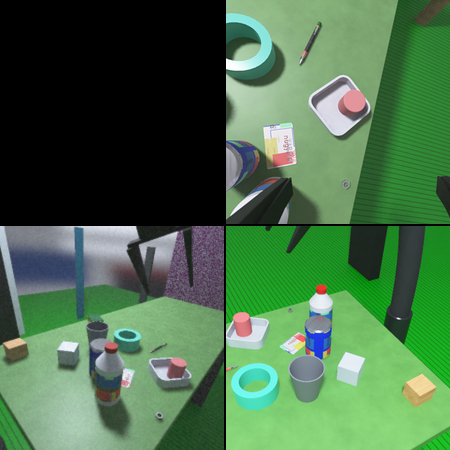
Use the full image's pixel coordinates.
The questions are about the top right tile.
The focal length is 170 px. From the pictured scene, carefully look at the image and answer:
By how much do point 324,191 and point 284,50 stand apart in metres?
0.323

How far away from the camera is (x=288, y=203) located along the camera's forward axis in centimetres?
27.1

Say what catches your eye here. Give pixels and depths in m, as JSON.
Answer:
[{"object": "pen", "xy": [310, 42], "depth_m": 0.405}, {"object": "card", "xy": [279, 145], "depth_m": 0.365}, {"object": "nut", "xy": [347, 185], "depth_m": 0.372}, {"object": "cylinder", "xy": [351, 102], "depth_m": 0.342}, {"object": "tray", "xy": [329, 106], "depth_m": 0.395}]

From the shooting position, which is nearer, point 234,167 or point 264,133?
point 234,167

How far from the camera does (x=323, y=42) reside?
42.1 cm

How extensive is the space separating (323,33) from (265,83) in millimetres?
183

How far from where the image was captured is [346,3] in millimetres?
451

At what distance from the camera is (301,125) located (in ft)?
1.245

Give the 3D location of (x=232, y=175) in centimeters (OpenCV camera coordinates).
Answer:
(-13.6, 8.3, 24.5)

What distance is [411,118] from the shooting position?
150.0 centimetres

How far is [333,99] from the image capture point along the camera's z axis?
1.310 ft

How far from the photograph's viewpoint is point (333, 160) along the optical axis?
1.247ft

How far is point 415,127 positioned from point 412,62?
64.9cm

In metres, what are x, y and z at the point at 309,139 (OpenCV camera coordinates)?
(-0.059, 0.059, 0.378)

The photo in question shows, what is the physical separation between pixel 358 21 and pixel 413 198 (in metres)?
1.488

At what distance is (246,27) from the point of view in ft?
1.162
